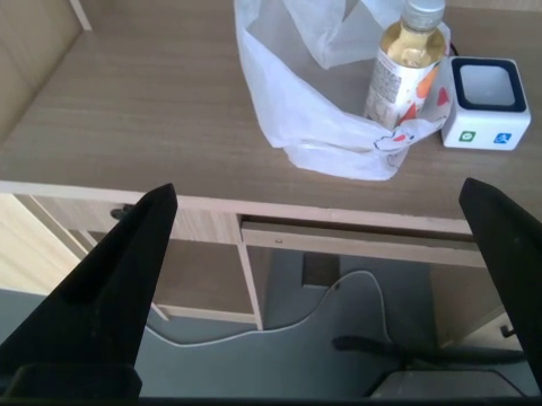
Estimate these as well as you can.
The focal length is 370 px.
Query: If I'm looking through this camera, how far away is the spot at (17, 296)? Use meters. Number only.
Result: 1.134
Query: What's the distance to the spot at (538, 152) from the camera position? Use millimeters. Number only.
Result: 488
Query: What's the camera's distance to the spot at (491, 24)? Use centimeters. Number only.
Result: 65.7
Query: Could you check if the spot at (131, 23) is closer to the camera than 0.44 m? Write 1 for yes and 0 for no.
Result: 0
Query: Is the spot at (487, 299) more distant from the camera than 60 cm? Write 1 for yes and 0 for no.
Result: 1
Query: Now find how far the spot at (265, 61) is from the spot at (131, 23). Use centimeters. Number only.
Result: 40.1
